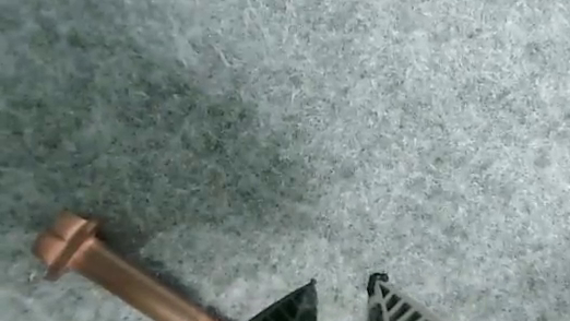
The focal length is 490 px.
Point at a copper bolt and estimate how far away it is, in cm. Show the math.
Pixel: (119, 280)
Edges: (39, 235), (221, 317)
Span in pixels = sqrt((221 - 39)^2 + (317 - 235)^2) = 200 px
Actual span ≈ 5.2 cm
Depth = focal length * actual span / span in pixels = 490 * 5.2 / 200 = 12.7 cm
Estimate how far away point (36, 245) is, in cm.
12.6
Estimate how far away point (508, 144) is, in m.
0.185
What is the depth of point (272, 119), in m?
0.156
